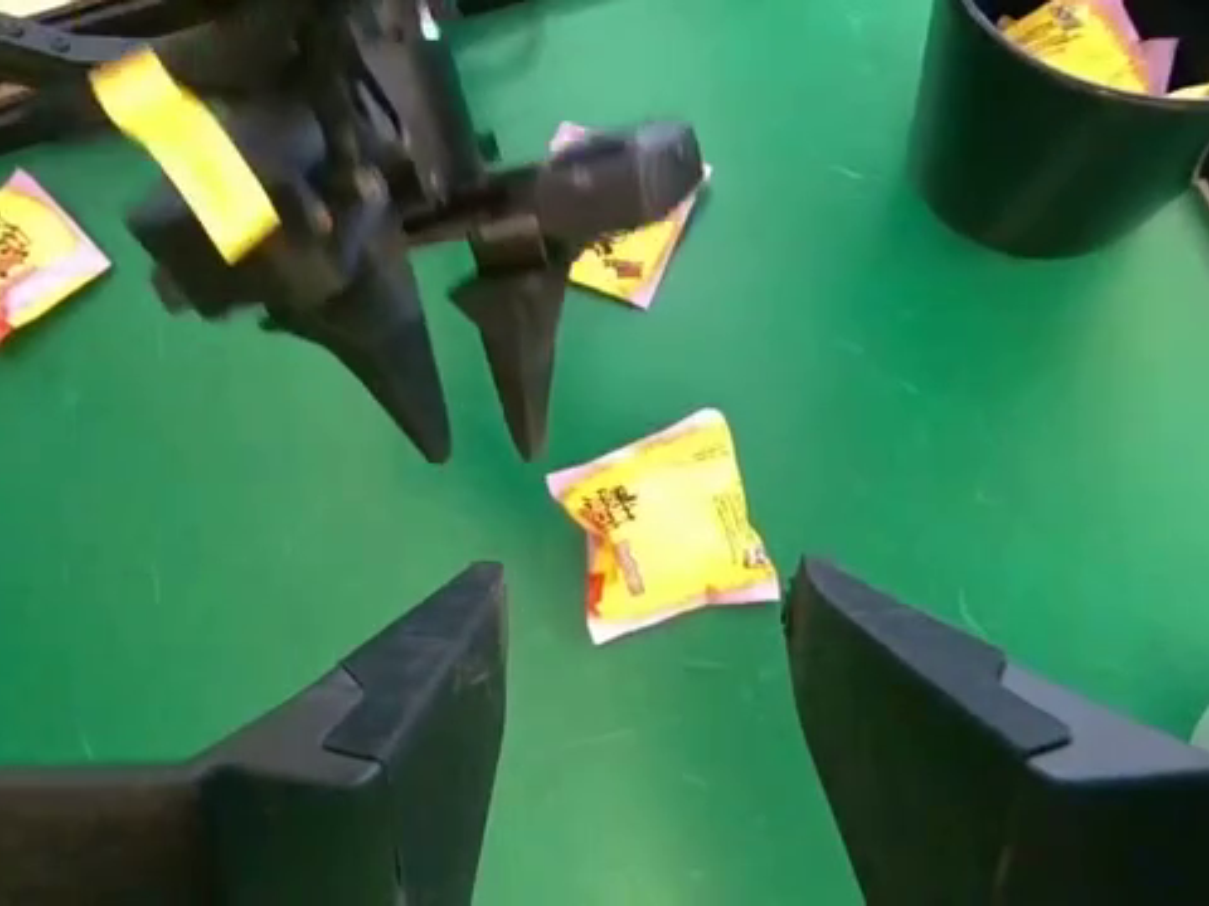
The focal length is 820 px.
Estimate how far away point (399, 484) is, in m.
0.365
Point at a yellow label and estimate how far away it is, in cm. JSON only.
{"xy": [164, 117], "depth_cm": 16.4}
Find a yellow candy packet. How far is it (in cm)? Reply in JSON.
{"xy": [678, 562], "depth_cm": 33.3}
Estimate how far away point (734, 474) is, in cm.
34.1
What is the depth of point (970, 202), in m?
0.343
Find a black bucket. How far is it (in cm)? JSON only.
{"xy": [1054, 159], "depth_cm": 29.0}
